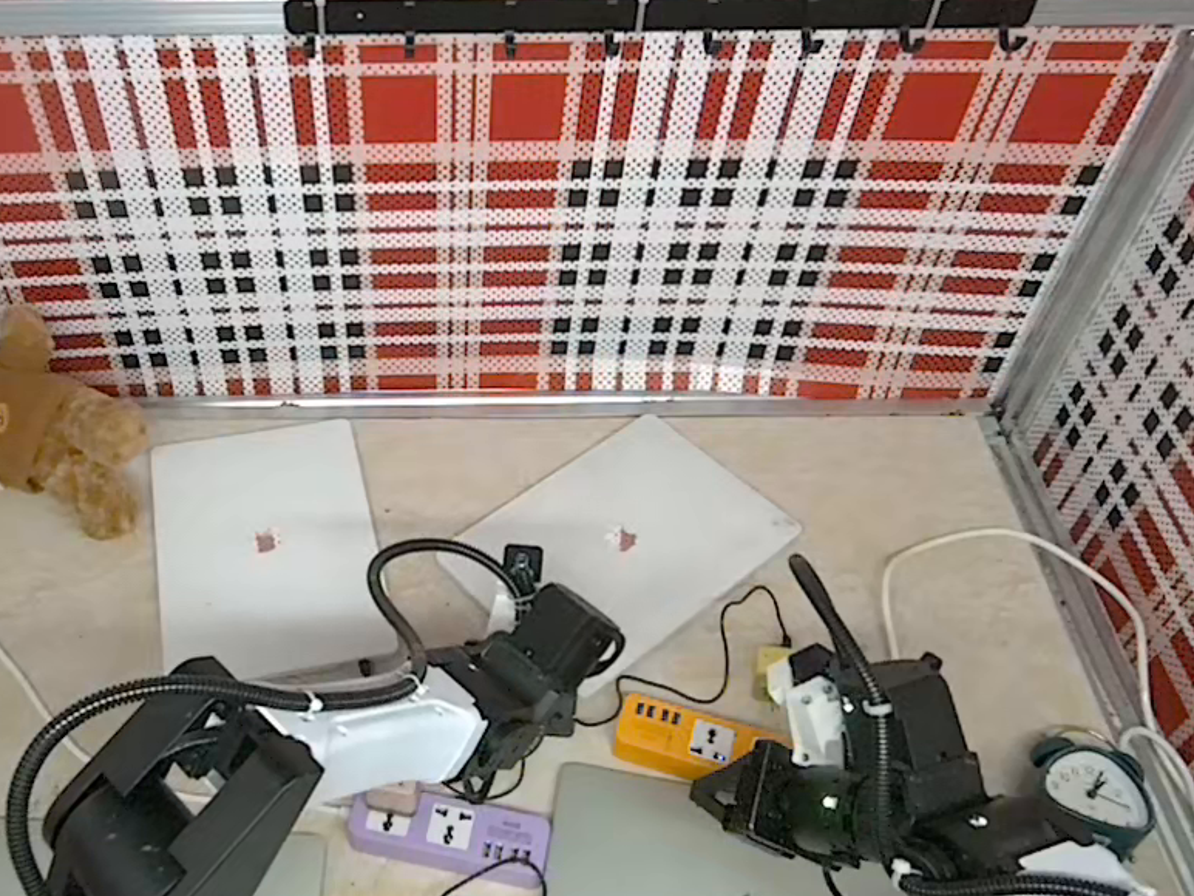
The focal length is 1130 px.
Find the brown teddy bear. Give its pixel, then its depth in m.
(0, 411), 1.117 m
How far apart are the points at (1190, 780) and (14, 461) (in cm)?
112.5
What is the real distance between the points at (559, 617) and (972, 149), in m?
0.643
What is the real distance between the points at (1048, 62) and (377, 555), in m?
0.722
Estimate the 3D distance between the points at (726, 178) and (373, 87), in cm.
34.9
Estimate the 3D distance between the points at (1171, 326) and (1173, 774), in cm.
40.1
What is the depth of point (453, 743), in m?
0.679
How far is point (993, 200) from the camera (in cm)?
109.1
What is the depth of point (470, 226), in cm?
111.9
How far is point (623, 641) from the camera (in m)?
0.801
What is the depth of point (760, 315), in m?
1.224
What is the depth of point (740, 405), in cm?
131.7
